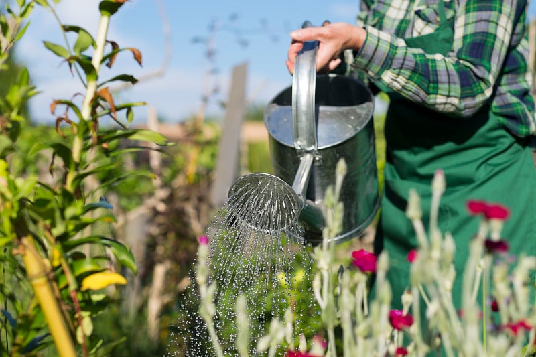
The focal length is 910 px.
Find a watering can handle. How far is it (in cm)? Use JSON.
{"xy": [304, 97], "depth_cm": 147.1}
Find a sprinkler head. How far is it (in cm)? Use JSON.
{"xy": [264, 203], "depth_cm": 147.3}
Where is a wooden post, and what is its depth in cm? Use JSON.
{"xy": [230, 138], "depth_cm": 288.1}
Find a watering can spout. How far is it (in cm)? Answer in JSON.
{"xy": [306, 204], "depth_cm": 148.5}
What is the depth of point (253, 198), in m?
1.470
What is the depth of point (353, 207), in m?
1.687
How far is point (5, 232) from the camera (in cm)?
112.8
